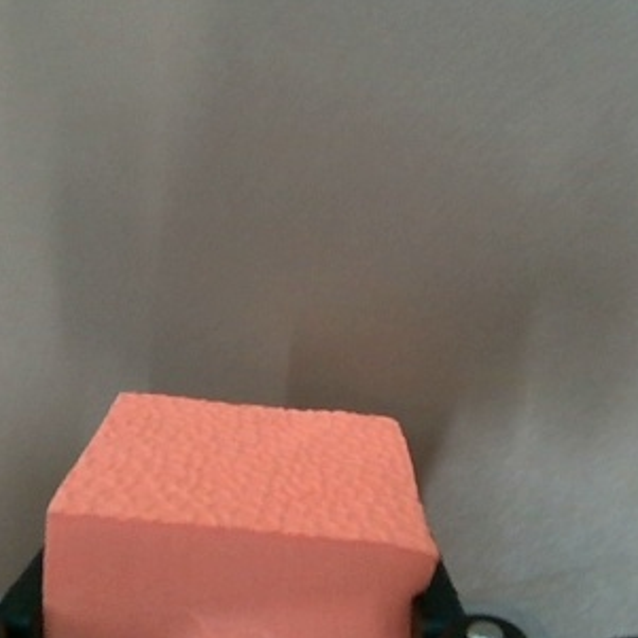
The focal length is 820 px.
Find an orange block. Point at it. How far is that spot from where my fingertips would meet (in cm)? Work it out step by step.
Where the fingertips would meet: pixel (243, 586), depth ≈ 16.4 cm
Orange block: pixel (238, 552), depth ≈ 11.8 cm
Ahead = object depth - fingertip depth = 11.8 - 16.4 = -4.6 cm
Right of the fingertips ≈ 0.2 cm
Down from the fingertips ≈ -2.2 cm
Distance = √(ahead² + right² + down²) = √((-4.6)² + 0.2² + (-2.2)²) = 5.1 cm
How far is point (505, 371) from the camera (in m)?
0.177
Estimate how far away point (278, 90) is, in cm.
18.3
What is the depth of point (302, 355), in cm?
19.0
